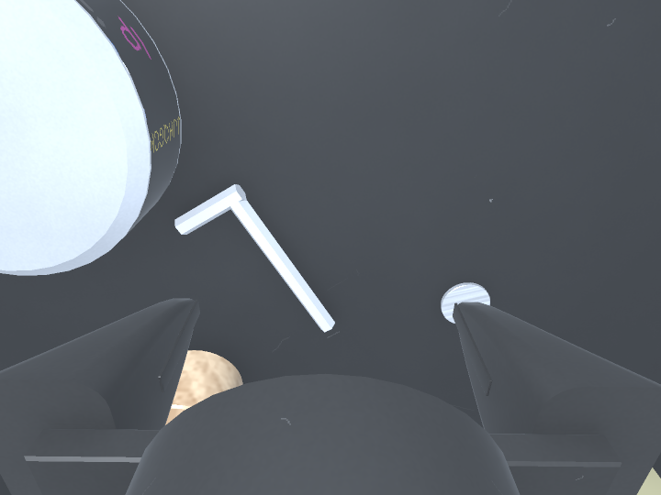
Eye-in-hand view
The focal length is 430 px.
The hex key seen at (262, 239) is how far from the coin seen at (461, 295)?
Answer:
3.1 inches
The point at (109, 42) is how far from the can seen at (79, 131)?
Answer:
0.9 inches
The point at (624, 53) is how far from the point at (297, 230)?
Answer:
4.5 inches
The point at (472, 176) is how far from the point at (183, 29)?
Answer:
4.0 inches
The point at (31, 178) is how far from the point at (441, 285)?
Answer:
5.3 inches
